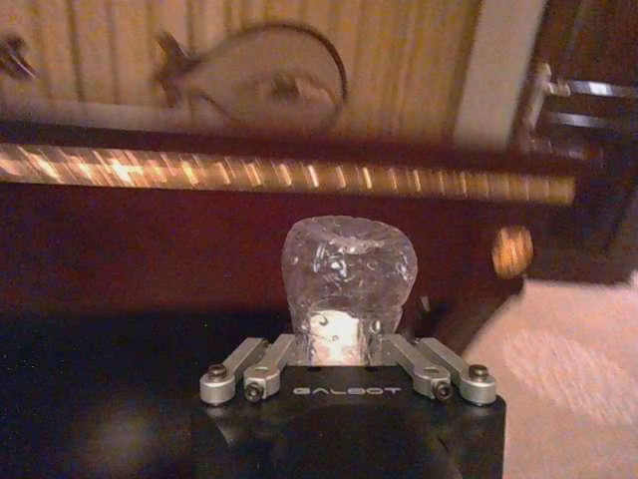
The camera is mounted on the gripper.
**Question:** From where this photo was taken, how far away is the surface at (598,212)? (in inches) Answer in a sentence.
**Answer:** The surface at (598,212) appears at a camera distance of 70.8 inches.

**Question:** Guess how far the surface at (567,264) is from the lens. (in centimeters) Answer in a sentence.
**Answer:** The surface at (567,264) appears at a camera distance of 187.1 centimeters.

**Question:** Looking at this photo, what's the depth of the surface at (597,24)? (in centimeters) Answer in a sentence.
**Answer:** The estimated depth of the surface at (597,24) from the camera is 146.5 centimeters.

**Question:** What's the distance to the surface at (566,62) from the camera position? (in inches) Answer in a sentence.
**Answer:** From where the picture was taken, the surface at (566,62) is about 59.7 inches away.

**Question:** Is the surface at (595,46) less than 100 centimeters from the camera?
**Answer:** no

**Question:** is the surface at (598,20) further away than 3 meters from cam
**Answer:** no

